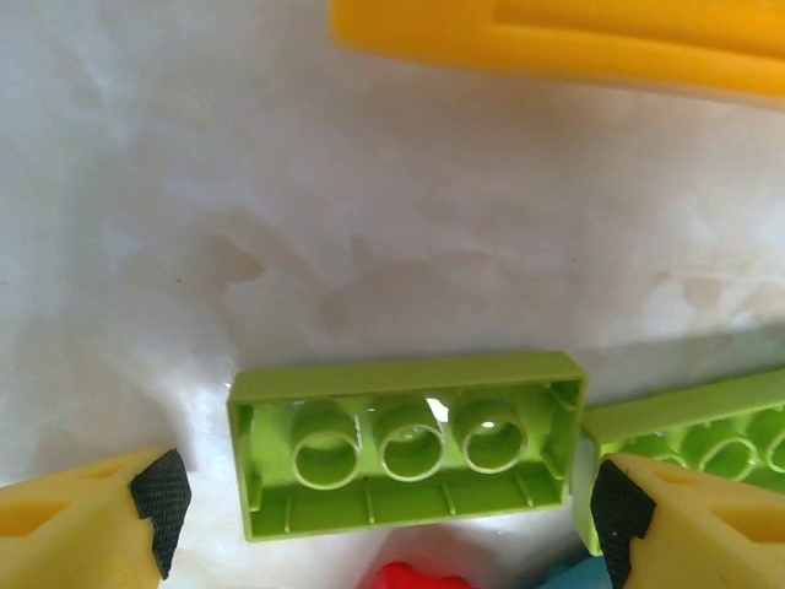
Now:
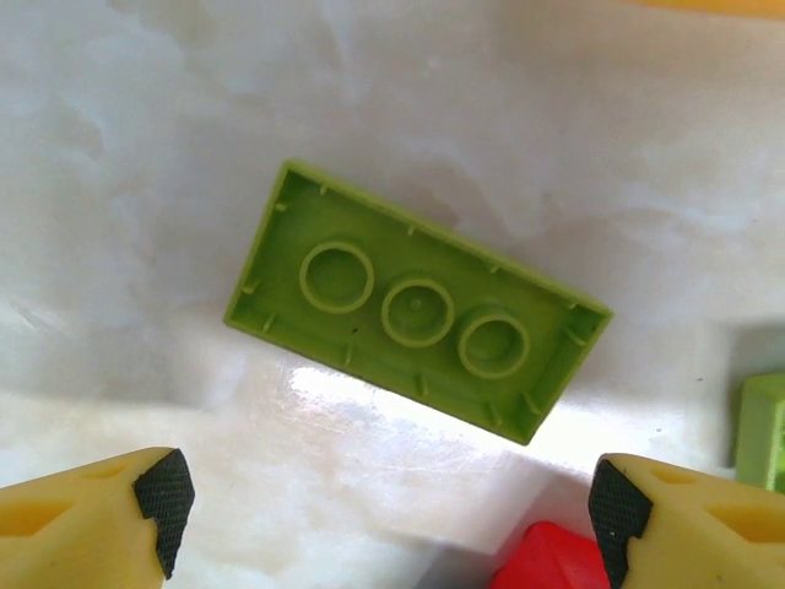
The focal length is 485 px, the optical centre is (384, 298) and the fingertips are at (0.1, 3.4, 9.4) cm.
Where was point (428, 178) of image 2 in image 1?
[224, 226]
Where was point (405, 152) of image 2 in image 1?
[194, 200]
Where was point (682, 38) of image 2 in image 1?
[480, 83]
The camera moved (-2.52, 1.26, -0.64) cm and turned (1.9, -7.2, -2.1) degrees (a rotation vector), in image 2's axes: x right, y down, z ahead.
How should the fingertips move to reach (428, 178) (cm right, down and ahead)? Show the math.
In image 1: (224, 226)
Lens distortion: small
Corrected for the turn = (224, 226) rotated by (-1.9, 7.2, 2.1) degrees = (292, 240)
Disparity in x = 292 − 428 = -136 px
Pixels from centre = 292 − 384 = -92 px
Depth = (focal length × move right − pixels from centre × move ahead) / disparity = (485 × (-2.52) − (-92) × (-0.64)) / (-136) = (-1222.2 − 58.88) / (-136) = -1281.08 / (-136) = 9.4 cm
Right of the camera = (x − centre x) × depth / focal length = (428 − 384) × 9.4 / 485 = 0.9 cm
Down from the camera = (y − centre y) × depth / focal length = (178 − 298) × 9.4 / 485 = -2.3 cm
Offset = (right, down, depth) − fingertips = (0.9, -2.3, 9.4) − (0.1, 3.4, 9.4) = (0.8, -5.7, 0.0) cm
Between the fingers? no
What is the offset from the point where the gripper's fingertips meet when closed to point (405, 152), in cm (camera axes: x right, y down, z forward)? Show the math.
In image 1: (194, 200)
Lens distortion: small
Corrected for the turn = (194, 200) rotated by (-1.9, 7.2, 2.1) degrees = (265, 215)
Disparity in x = 265 − 405 = -140 px
Pixels from centre = 265 − 384 = -119 px
Depth = (focal length × move right − pixels from centre × move ahead) / disparity = (485 × (-2.52) − (-119) × (-0.64)) / (-140) = (-1222.2 − 76.16) / (-140) = -1298.36 / (-140) = 9.3 cm
Right of the camera = (x − centre x) × depth / focal length = (405 − 384) × 9.3 / 485 = 0.4 cm
Down from the camera = (y − centre y) × depth / focal length = (152 − 298) × 9.3 / 485 = -2.8 cm
Offset = (right, down, depth) − fingertips = (0.4, -2.8, 9.3) − (0.1, 3.4, 9.4) = (0.3, -6.2, -0.1) cm
Between the fingers? no
